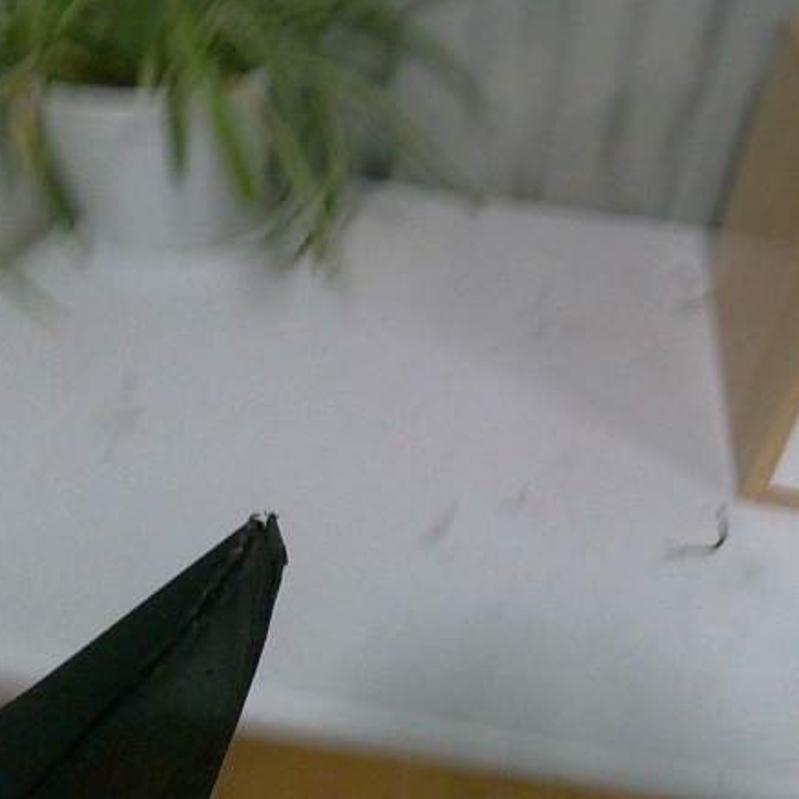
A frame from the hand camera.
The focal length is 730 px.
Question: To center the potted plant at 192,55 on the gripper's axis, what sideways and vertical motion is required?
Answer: left by 0.19 meters, then up by 0.02 meters

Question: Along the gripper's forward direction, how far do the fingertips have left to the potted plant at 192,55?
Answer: approx. 0.40 meters

